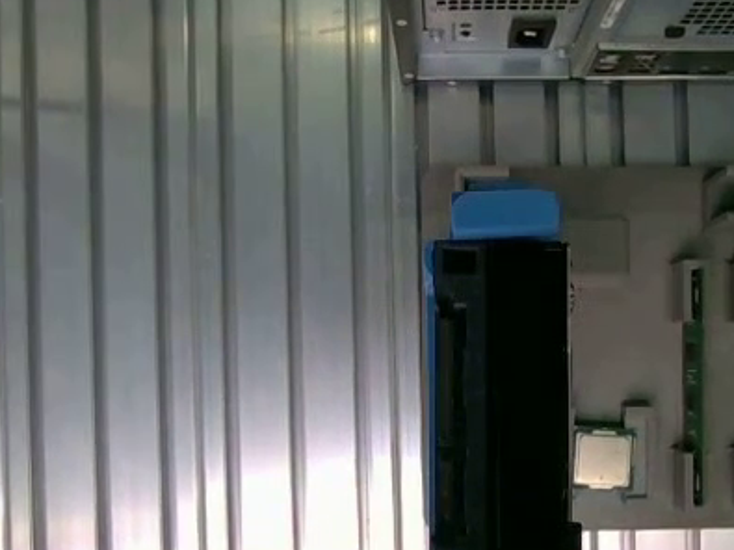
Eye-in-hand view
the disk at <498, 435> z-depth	11.6 centimetres
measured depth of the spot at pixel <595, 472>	40.4 centimetres
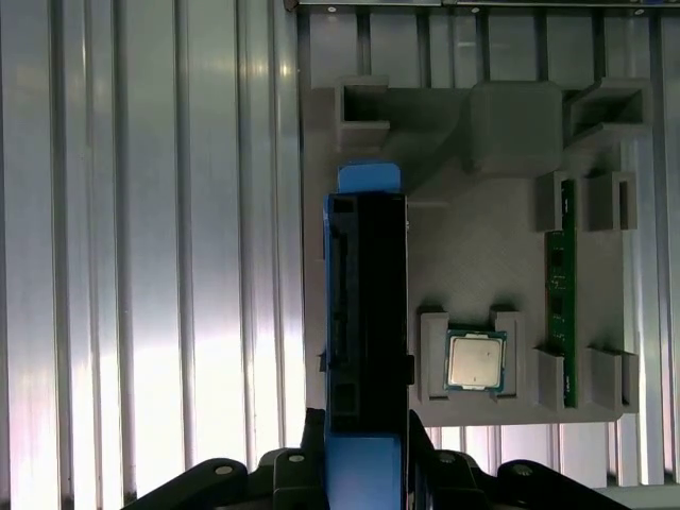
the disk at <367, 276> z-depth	11.8 centimetres
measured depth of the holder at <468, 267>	26.9 centimetres
